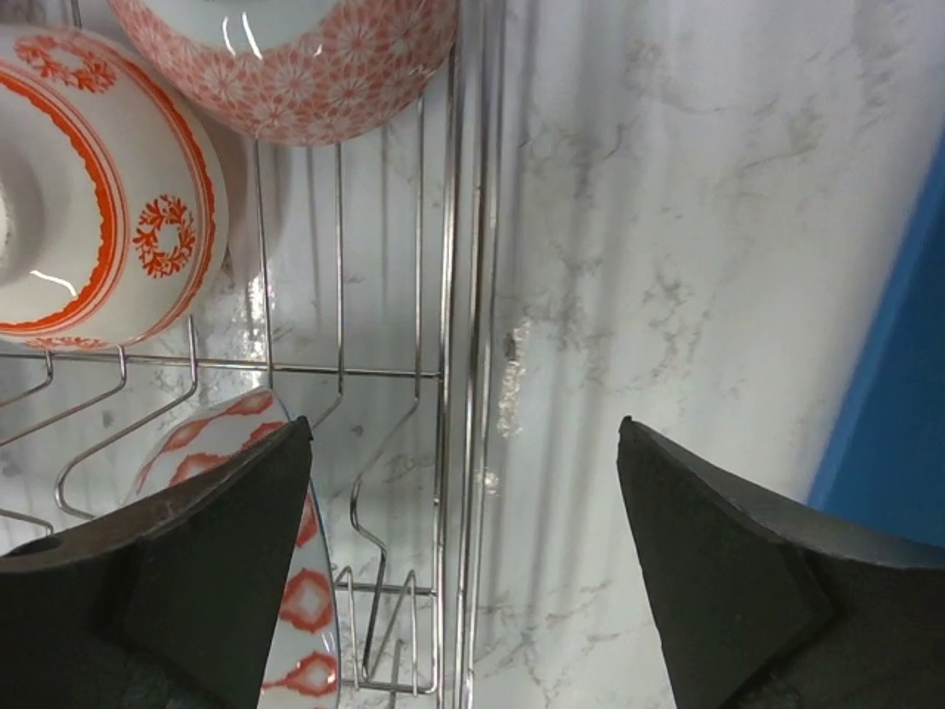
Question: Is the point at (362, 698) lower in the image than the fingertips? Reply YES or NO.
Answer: YES

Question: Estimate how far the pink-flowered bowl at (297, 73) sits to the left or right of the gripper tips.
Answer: Left 1.8 inches

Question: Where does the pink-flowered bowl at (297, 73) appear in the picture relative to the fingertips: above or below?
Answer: Above

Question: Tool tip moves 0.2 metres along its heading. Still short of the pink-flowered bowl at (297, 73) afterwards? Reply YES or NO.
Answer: NO

